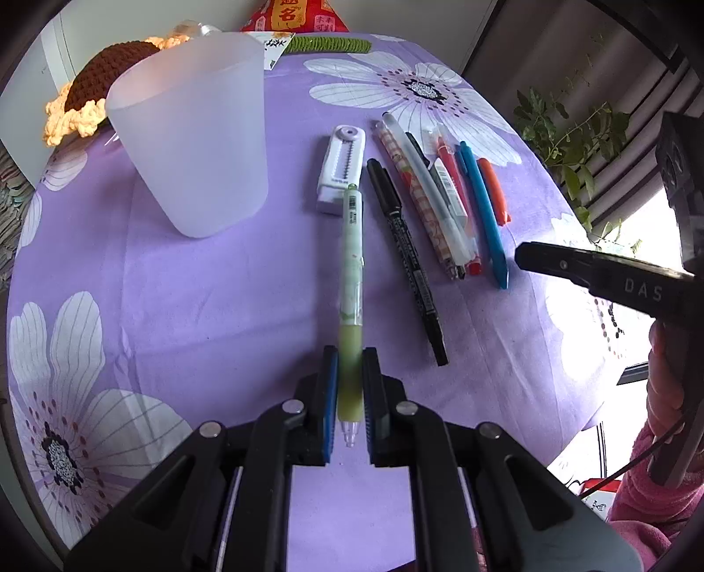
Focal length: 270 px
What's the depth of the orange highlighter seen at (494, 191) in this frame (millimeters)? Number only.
185
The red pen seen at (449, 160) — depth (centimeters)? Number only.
19.0
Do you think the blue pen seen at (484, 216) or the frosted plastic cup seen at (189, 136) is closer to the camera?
frosted plastic cup
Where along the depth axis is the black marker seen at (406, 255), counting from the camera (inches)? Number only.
5.8
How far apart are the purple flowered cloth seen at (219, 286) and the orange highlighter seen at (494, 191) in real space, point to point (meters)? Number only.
0.206
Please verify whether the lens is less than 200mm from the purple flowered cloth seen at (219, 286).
Yes
